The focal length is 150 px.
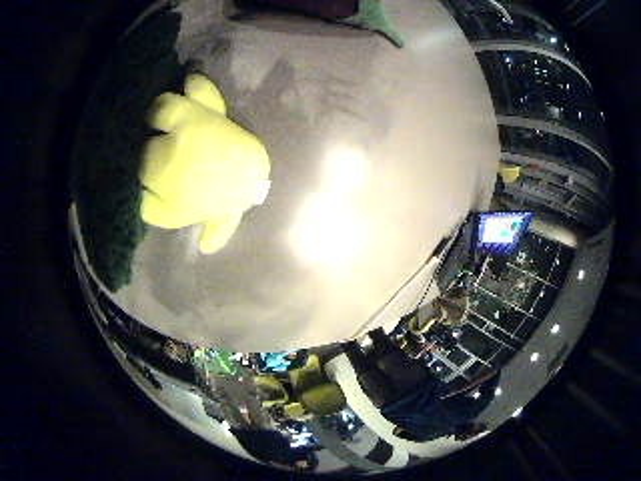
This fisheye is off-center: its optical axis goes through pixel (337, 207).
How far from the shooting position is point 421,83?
0.532ft

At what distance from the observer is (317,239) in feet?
0.482

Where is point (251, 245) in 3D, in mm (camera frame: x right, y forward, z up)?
(-78, 116, -38)

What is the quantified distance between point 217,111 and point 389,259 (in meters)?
0.262

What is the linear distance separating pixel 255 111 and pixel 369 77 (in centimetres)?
11.7

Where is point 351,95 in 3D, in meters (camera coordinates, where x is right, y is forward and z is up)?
(0.010, 0.123, 0.100)

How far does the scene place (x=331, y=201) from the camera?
0.469 feet

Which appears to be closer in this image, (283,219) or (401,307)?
(283,219)

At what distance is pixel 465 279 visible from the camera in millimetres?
568

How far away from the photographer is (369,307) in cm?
24.2

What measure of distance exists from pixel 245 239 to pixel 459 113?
1.394 ft

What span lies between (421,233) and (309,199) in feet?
0.739

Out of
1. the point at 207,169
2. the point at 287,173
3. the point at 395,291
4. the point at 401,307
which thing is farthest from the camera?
the point at 401,307

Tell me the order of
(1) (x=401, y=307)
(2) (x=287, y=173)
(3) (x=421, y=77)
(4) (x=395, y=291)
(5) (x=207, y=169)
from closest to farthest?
(5) (x=207, y=169) < (2) (x=287, y=173) < (3) (x=421, y=77) < (4) (x=395, y=291) < (1) (x=401, y=307)

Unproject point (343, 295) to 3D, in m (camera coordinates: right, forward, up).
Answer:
(0.004, 0.193, -0.135)

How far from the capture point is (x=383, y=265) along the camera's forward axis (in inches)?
8.61

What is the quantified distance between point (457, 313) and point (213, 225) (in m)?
1.765

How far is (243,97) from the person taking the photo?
0.272 feet

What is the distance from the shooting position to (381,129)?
14.9cm

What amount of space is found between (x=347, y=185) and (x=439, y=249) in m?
0.310

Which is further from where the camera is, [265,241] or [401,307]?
[401,307]

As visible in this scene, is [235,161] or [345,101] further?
[345,101]

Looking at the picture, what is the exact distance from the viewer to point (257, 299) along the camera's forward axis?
0.425 ft
